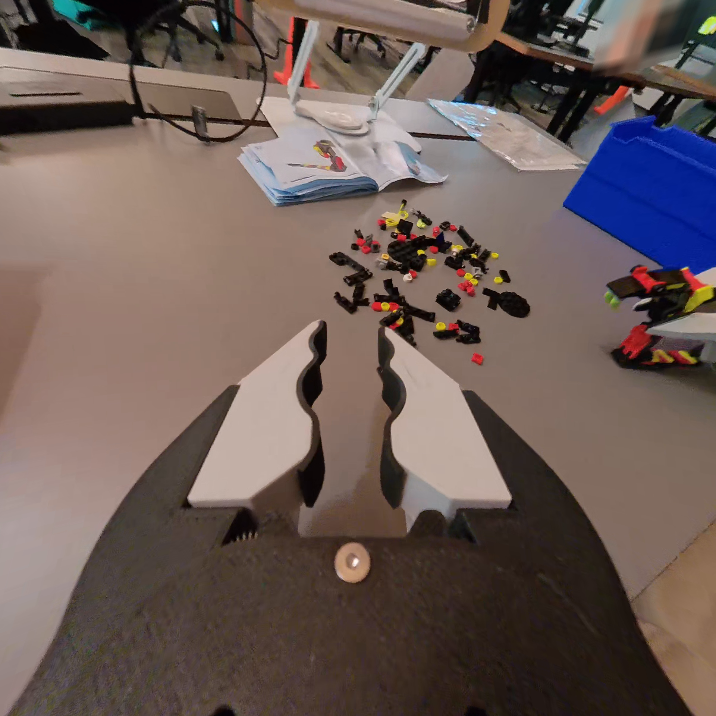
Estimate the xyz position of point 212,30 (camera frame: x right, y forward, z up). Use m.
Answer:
(-1.439, 2.968, 3.241)

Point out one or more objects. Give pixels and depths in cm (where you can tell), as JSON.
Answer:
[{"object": "blue bin", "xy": [650, 190], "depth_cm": 38.2}, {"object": "clear bag", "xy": [503, 135]}, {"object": "open instruction booklet", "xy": [329, 170], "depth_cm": 33.8}]

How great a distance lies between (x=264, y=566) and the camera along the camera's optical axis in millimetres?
49

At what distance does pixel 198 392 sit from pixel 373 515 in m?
0.125

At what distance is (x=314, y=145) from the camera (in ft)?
1.165

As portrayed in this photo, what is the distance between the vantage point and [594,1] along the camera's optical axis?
289.0 cm

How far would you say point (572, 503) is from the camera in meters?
0.063

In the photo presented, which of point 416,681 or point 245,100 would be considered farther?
point 245,100

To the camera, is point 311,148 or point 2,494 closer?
point 2,494

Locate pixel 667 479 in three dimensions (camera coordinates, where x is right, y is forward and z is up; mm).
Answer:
(223, 216, -87)

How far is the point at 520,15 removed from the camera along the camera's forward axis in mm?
1747

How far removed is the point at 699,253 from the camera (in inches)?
14.90

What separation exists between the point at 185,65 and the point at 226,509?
3.494 m

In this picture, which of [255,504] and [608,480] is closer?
[255,504]

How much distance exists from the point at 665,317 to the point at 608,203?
0.928 feet

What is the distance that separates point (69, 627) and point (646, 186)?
1.949ft

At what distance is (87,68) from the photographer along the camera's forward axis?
40.0 centimetres

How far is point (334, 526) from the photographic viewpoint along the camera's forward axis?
6.18 inches
